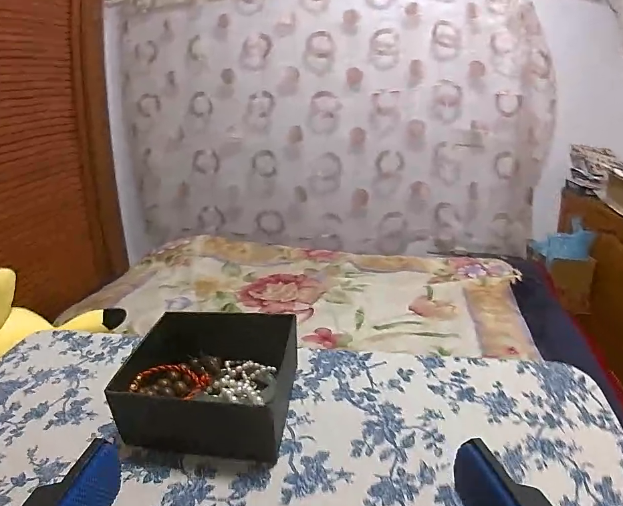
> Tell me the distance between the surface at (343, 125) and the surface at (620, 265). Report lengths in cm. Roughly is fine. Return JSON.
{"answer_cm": 145}
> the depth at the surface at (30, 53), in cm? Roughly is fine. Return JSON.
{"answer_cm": 91}
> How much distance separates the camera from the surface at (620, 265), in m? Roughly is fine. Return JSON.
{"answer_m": 1.36}
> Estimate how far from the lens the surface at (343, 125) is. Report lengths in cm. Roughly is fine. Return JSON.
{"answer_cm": 204}
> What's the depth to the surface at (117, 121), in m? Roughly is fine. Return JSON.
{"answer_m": 2.11}
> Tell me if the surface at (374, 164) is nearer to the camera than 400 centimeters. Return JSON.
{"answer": true}
